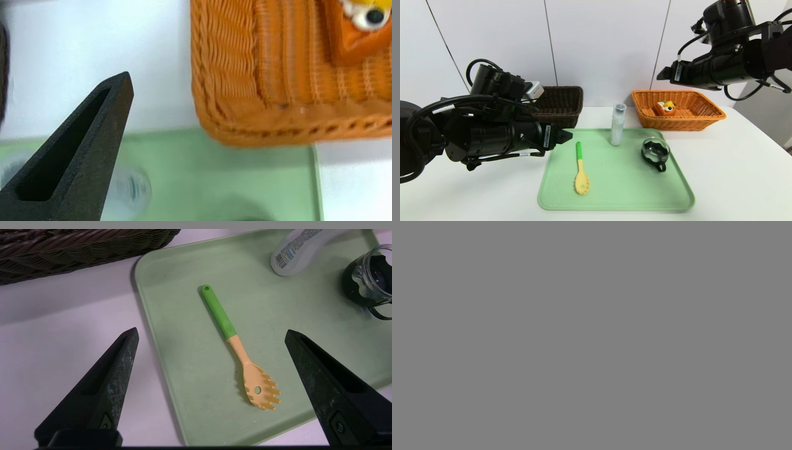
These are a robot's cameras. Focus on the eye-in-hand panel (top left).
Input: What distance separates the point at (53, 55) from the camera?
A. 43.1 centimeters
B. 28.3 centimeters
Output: A. 43.1 centimeters
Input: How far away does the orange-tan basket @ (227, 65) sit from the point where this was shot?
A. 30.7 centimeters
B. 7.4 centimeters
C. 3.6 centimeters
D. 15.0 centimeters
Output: A. 30.7 centimeters
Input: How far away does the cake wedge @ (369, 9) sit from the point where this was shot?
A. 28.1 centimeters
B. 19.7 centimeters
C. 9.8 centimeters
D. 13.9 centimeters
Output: A. 28.1 centimeters
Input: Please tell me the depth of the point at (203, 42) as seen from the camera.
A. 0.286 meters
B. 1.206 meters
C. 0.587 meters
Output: A. 0.286 meters
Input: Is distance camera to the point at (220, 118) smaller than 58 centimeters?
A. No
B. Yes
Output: B. Yes
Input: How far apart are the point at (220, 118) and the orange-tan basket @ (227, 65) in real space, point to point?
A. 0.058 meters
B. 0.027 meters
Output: A. 0.058 meters
